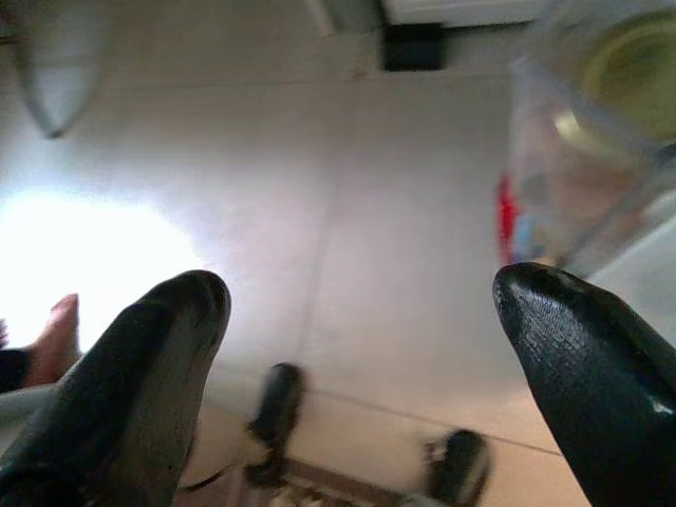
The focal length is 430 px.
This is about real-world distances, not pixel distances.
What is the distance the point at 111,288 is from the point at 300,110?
0.542 meters

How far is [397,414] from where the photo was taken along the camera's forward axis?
0.646 metres

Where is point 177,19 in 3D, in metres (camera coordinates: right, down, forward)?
(-0.379, -0.541, 1.003)

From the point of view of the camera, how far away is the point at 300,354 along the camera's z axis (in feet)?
2.366

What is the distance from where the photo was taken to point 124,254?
0.908m

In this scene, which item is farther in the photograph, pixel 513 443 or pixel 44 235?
pixel 44 235

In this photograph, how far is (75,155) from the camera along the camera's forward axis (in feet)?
3.359

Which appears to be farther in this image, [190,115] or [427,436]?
[190,115]

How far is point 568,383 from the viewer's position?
7.5cm

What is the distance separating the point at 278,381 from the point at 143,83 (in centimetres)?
76.2

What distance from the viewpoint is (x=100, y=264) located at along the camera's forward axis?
924 mm

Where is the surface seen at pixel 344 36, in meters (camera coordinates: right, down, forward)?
(0.012, -0.433, 0.867)

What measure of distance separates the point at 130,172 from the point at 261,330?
1.619 feet

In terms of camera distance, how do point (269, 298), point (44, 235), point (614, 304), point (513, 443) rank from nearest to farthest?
point (614, 304), point (513, 443), point (269, 298), point (44, 235)

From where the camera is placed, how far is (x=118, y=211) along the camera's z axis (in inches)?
36.95

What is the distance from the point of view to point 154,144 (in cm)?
94.4

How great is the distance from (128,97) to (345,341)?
77.8 cm

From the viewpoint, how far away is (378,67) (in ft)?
2.742

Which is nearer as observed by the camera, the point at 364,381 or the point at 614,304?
the point at 614,304

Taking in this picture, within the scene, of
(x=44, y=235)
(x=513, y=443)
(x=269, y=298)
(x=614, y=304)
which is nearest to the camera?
(x=614, y=304)

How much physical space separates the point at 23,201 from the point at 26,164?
10.1 centimetres

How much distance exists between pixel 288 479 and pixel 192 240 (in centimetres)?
47.3

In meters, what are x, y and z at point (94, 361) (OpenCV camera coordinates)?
(-0.037, 0.017, 0.064)
